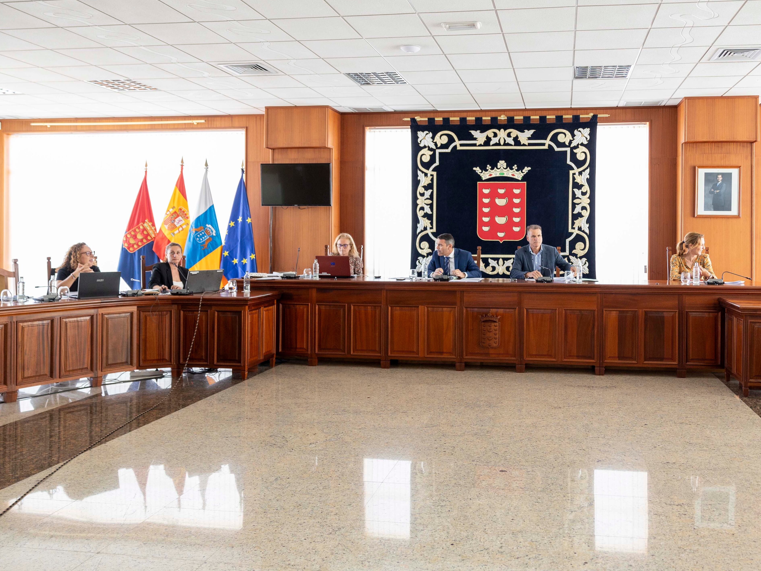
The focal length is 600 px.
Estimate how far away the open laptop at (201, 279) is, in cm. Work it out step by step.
Opposite edges: (185, 282), (221, 280)
True span: about 37.3 cm
Apparent span = sqrt((221 - 185)^2 + (282 - 280)^2) = 36 px
Distance from the camera = focal length * true span / apparent span = 600 * 37.3 / 36 = 621.7 cm
